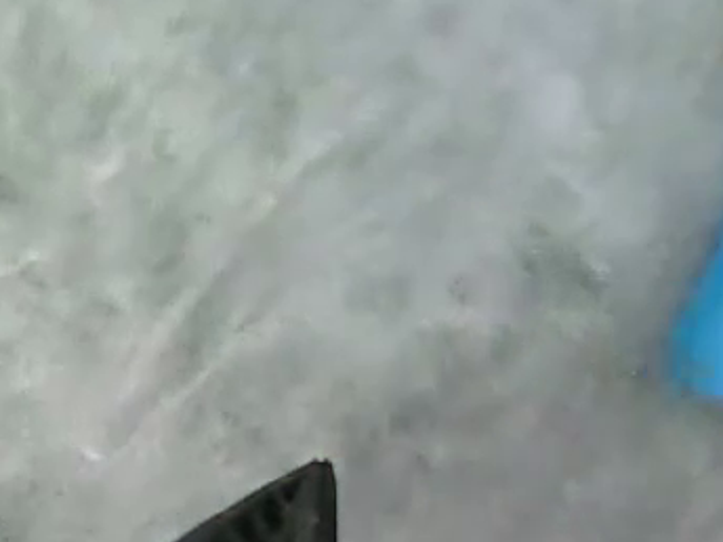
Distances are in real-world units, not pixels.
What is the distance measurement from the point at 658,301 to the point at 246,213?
0.064 m

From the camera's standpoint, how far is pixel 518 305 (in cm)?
14.2

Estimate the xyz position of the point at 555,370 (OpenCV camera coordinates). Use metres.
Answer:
(0.030, 0.015, 0.145)

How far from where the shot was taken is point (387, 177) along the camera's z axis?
5.23 inches

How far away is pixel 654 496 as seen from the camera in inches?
6.08

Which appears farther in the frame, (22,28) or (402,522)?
(402,522)

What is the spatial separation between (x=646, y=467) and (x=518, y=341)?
32mm

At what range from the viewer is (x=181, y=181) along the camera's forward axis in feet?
0.420

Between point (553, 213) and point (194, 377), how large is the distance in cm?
5.7

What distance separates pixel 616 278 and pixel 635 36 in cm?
3.5

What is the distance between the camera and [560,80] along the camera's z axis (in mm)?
133

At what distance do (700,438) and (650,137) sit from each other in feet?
0.165

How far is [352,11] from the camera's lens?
12.6 centimetres

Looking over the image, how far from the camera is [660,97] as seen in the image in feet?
0.446

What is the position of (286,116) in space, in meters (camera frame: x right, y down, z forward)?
(-0.010, -0.020, 0.128)

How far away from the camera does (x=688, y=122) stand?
0.451 ft

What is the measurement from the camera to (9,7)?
11.9 cm

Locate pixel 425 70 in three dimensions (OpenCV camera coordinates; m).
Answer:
(0.009, -0.027, 0.129)

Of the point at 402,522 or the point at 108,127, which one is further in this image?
the point at 402,522

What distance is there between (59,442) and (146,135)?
0.149ft
